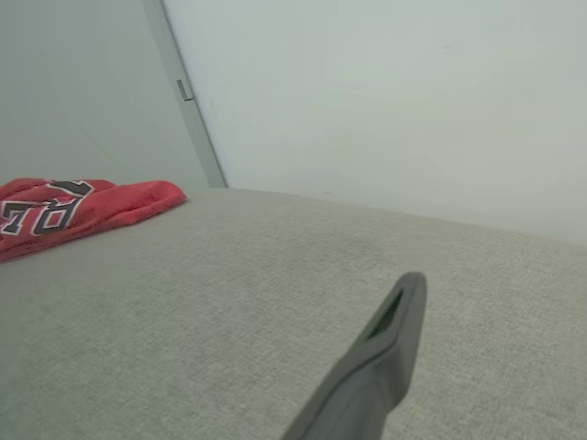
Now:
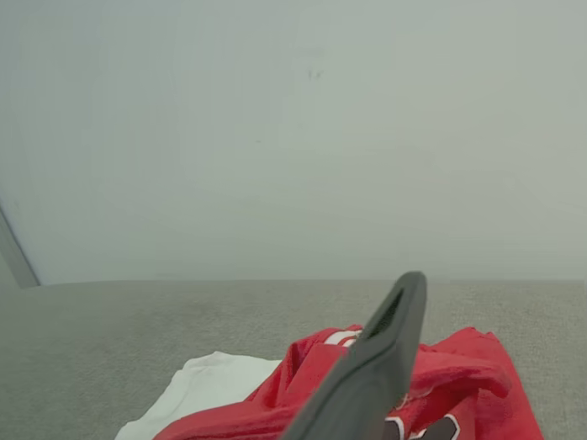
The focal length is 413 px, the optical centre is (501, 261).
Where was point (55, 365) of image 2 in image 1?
[193, 289]
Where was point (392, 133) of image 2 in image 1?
out of view
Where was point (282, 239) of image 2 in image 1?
[456, 172]
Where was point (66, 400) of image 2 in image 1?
[187, 346]
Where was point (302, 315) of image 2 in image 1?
[483, 283]
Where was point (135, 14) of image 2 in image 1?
out of view
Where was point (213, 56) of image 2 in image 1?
out of view
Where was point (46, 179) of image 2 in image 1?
[238, 80]
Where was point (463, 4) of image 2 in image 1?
out of view
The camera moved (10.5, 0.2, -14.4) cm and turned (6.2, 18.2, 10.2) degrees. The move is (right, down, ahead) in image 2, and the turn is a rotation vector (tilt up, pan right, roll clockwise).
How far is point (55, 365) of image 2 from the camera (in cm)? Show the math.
Match in image 1: (193, 289)
Lens distortion: too large to triangulate
Estimated depth: about 35.3 cm
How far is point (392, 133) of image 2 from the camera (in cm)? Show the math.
Match in image 1: out of view, so can't triangulate
Estimated depth: about 61.6 cm
